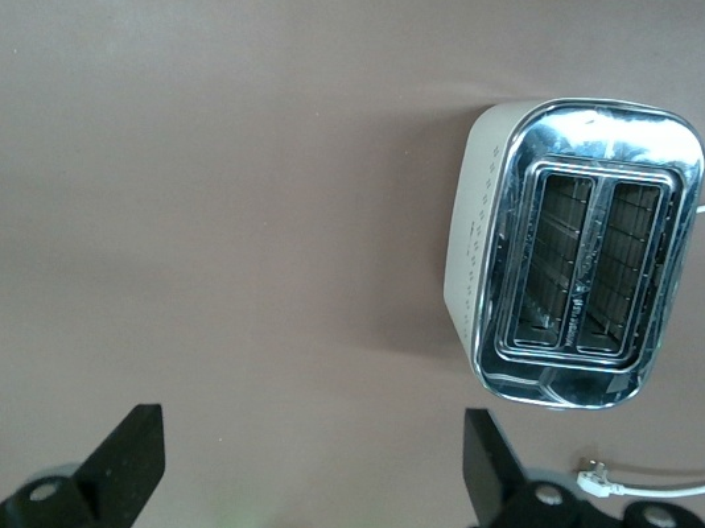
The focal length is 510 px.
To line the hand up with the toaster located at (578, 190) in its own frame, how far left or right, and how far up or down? 7.7 in right, 2.6 in up
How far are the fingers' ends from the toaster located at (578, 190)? 12.8 in
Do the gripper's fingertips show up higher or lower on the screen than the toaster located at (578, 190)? lower
